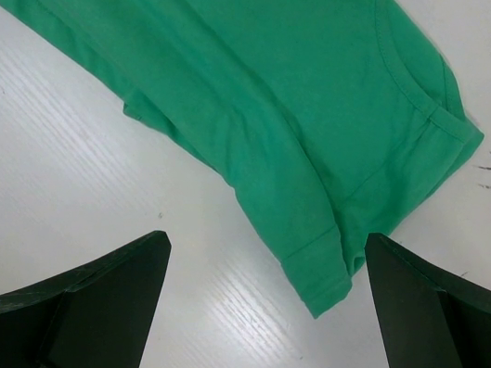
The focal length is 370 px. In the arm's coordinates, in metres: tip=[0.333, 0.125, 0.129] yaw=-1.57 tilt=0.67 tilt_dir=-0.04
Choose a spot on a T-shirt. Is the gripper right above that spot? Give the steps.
T-shirt: pixel (297, 82)
Going straight down, the gripper lands at: (268, 195)
Offset right in the picture ≈ 0.019 m
Offset up in the picture ≈ 0.072 m
Picture right, in the arm's axes = (cos(yaw), sin(yaw)) = (cos(-1.57), sin(-1.57)) = (0.001, -1.000)
Picture up, in the arm's axes = (-sin(yaw), cos(yaw)) = (1.000, 0.001)
Move = offset right × picture right + offset up × picture up = 0.019 × (0.001, -1.000) + 0.072 × (1.000, 0.001) = (0.072, -0.019) m
Target = tip + move = (0.333, 0.125) + (0.072, -0.019) = (0.405, 0.106) m
Length of the move = √(0.072² + (-0.019)²) = 0.074 m
Lined up (within 0.02 m)? 0.074 ≥ 0.02, so no
